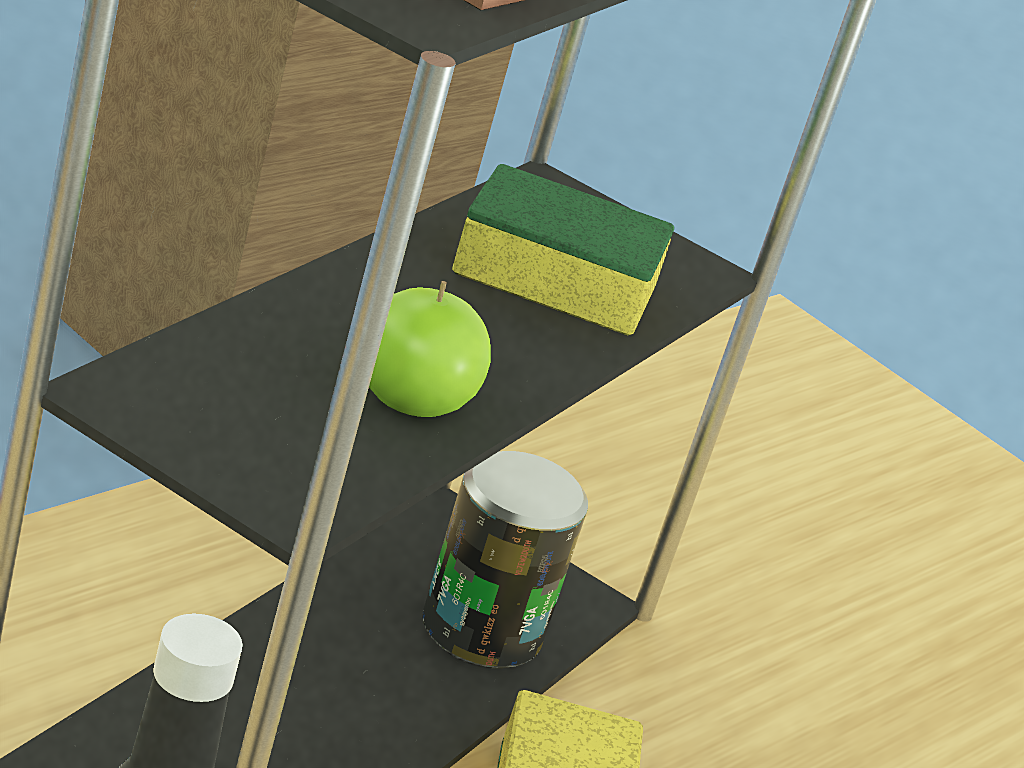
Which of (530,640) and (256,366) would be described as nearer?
(256,366)

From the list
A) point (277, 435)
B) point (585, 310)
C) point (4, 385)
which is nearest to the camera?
point (277, 435)

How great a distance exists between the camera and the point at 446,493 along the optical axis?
152.5 centimetres

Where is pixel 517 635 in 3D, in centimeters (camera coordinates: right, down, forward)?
(0.3, 14.6, 136.8)

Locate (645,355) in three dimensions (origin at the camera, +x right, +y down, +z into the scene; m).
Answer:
(0.071, -0.015, 1.248)

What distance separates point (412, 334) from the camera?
1.099 meters

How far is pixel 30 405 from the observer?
42.03 inches

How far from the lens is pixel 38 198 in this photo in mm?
2953

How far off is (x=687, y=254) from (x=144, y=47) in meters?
1.284

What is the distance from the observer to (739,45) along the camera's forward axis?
13.120ft

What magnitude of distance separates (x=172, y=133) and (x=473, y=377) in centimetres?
145.7

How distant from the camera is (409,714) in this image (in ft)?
4.359

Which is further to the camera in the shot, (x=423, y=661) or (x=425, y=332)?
(x=423, y=661)

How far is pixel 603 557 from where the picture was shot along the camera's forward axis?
1521 mm

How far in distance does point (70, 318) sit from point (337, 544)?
5.707 feet

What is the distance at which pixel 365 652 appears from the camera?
1365 millimetres

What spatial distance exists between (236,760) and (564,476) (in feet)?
0.841
